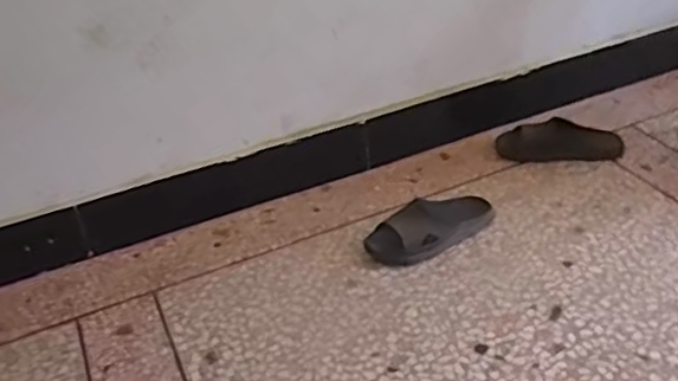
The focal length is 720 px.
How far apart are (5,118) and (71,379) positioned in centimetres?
49.8

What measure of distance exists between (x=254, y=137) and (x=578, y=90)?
83.3 centimetres

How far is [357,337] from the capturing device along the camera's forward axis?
3.946 ft

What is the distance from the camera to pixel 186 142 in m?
1.519

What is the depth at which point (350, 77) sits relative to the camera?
5.260 ft

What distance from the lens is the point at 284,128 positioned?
156.3 cm

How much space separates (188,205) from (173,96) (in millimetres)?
241

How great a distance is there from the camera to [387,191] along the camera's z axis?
1.591 m

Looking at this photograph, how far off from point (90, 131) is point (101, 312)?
35.7cm

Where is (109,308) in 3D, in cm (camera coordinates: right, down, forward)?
(-43.7, 22.4, 138.1)

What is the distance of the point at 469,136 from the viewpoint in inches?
68.07

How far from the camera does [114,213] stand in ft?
4.988

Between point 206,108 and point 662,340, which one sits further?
point 206,108

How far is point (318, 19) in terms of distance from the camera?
1592 millimetres

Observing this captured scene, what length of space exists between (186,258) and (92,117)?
0.337 meters

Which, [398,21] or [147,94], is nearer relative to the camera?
[147,94]

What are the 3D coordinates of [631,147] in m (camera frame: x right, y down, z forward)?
(0.660, -0.097, 1.615)

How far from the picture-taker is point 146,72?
1.509 metres

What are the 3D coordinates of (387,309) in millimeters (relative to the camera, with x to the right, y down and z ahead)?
(85, 208, 1260)

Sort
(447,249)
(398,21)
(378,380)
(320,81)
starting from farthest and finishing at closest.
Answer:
(398,21) → (320,81) → (447,249) → (378,380)

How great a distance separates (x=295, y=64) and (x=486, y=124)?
1.661 feet

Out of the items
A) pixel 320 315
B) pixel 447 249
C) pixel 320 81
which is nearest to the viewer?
pixel 320 315
